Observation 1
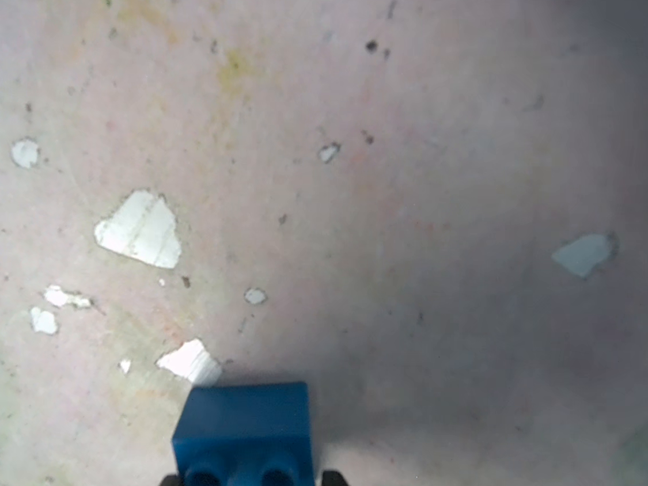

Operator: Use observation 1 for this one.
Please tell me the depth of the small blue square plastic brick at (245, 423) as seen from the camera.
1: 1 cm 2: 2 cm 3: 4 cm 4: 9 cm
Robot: 4
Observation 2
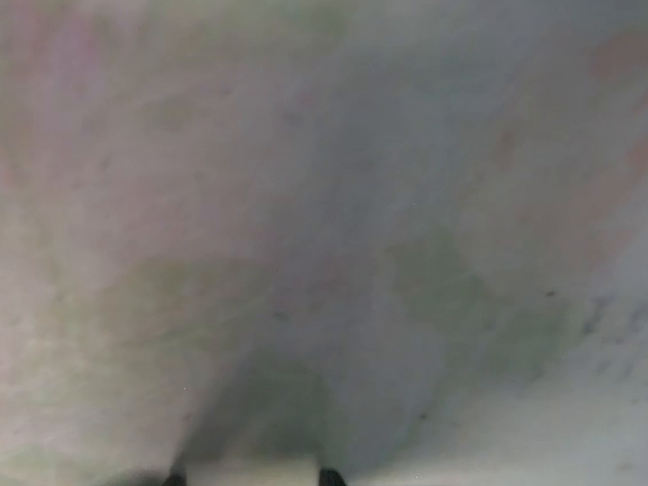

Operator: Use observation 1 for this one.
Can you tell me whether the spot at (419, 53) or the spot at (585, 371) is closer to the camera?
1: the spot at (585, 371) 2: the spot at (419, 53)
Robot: 2
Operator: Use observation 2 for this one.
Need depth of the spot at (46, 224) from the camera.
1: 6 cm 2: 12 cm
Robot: 1
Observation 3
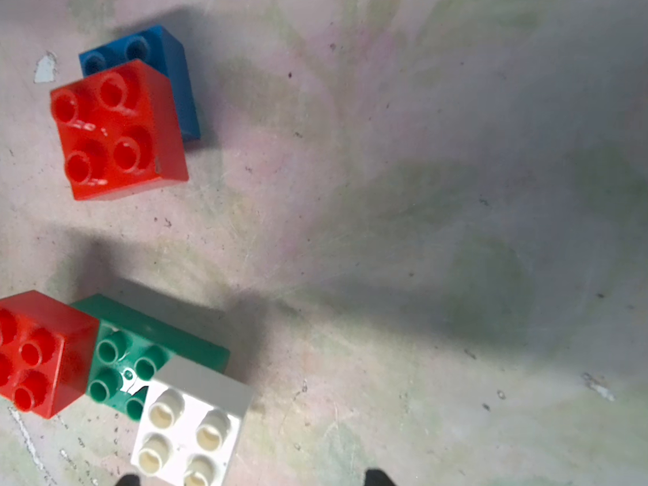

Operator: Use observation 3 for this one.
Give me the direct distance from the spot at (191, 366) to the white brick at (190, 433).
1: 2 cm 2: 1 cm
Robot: 1
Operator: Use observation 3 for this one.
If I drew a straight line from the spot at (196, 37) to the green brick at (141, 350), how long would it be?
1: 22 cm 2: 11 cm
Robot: 2
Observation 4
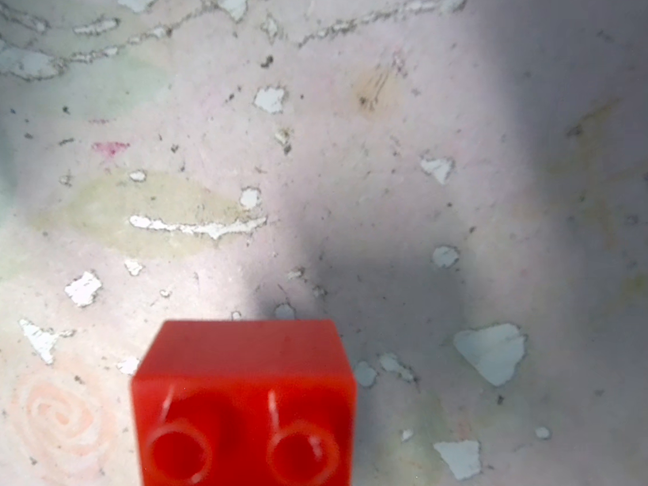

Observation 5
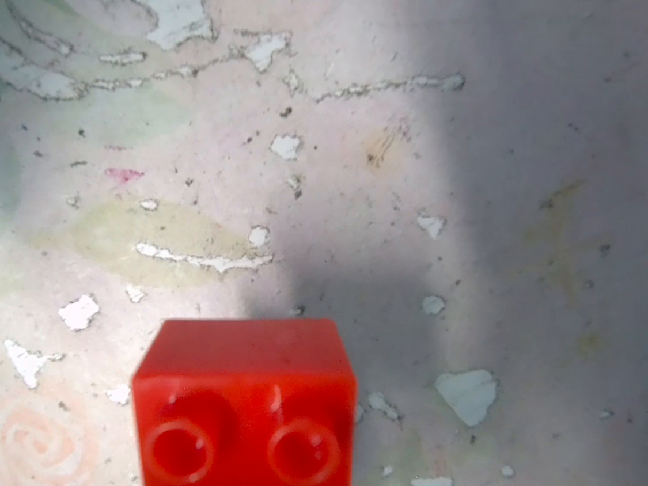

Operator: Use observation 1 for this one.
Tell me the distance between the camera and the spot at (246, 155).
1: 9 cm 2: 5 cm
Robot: 1
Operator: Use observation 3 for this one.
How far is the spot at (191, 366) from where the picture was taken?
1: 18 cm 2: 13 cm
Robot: 2
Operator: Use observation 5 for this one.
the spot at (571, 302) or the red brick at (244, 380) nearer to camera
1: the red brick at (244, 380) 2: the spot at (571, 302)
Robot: 1
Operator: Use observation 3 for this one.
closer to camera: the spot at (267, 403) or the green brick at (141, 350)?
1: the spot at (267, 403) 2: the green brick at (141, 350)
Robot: 2
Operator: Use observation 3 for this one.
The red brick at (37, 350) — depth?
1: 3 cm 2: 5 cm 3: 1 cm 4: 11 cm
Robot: 4
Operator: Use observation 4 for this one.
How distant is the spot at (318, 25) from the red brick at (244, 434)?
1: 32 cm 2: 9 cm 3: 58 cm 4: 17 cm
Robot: 2
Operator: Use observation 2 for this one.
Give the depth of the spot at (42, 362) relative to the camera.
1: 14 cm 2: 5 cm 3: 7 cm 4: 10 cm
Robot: 3
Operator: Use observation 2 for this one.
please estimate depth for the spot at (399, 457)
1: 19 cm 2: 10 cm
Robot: 2
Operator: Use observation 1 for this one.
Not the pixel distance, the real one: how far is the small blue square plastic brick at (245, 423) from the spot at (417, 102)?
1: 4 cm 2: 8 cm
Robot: 2
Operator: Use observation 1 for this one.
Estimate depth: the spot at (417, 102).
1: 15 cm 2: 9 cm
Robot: 2
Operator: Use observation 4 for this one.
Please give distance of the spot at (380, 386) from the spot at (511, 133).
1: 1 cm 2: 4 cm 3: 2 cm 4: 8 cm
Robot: 4
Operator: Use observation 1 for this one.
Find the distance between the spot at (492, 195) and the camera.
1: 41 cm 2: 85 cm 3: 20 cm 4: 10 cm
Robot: 4
